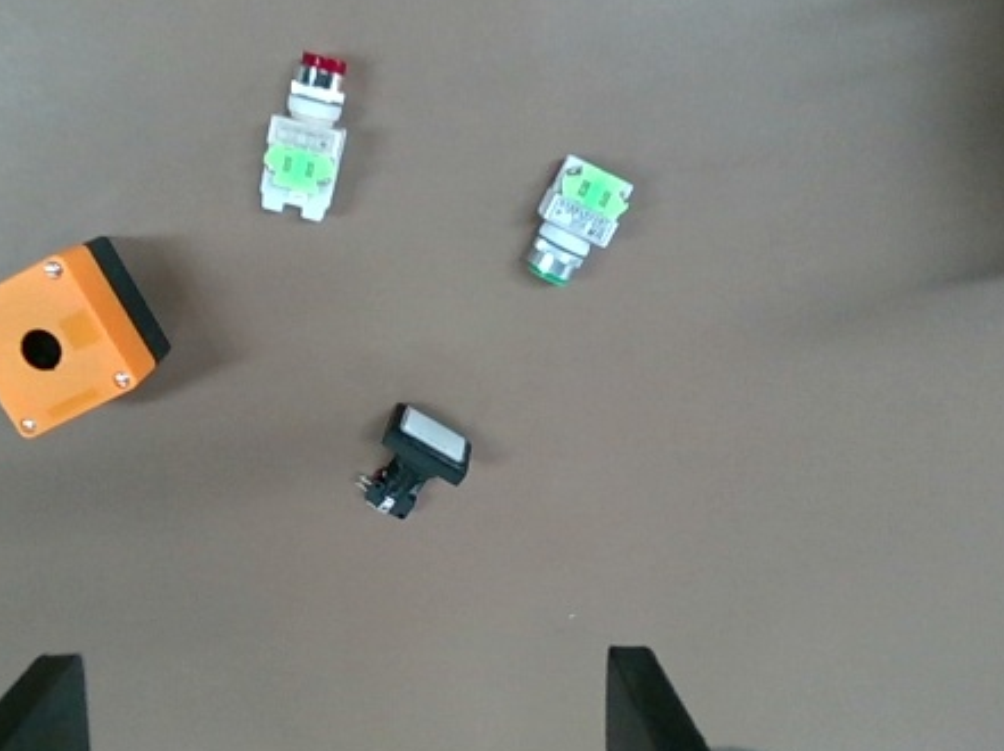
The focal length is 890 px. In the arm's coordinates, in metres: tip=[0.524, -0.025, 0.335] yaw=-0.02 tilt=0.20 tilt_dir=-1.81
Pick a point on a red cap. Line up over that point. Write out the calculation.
Red cap: pixel (324, 64)
Spot straight below the gripper: (414, 275)
Error right in the picture ≈ -0.042 m
Error up in the picture ≈ 0.113 m
Picture right, in the arm's axes = (cos(yaw), sin(yaw)) = (cos(-0.02), sin(-0.02)) = (1.000, -0.020)
Picture up, in the arm's axes = (-sin(yaw), cos(yaw)) = (0.020, 1.000)
Move = error right × picture right + error up × picture up = -0.042 × (1.000, -0.020) + 0.113 × (0.020, 1.000) = (-0.040, 0.114) m
Goal = tip + move = (0.524, -0.025) + (-0.040, 0.114) = (0.484, 0.089) m
Length of the move = √((-0.040)² + 0.114²) = 0.121 m
Lined up before moving (within 0.02 m)? 0.121 ≥ 0.02, so no
